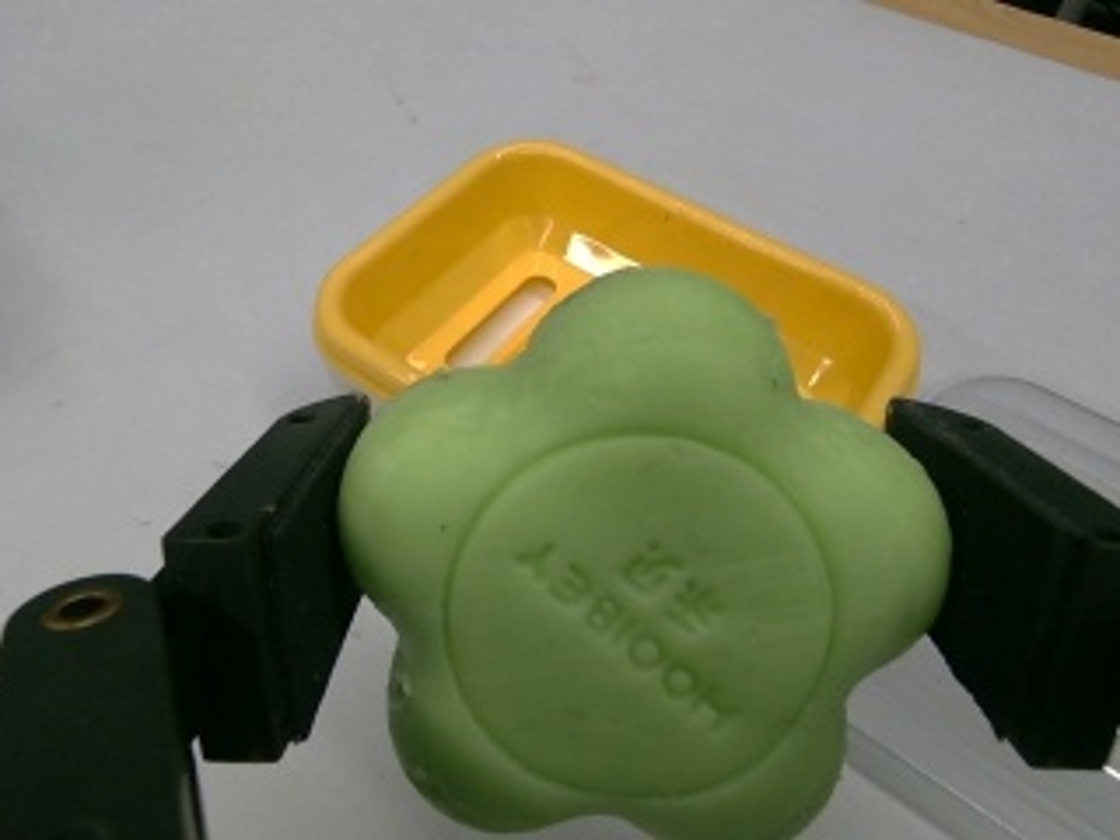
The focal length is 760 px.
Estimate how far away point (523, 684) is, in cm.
7.1
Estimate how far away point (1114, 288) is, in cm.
23.3
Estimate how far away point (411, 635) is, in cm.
7.3
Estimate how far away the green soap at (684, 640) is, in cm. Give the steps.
Physical size ≈ 5.6 cm
Endpoints: (418, 388), (832, 781)
Size in pixels = √((832 − 418)² + (781 − 388)²) = 571 px
Depth = focal length × physical size / size in pixels = 760 × 5.6 / 571 = 7.5 cm
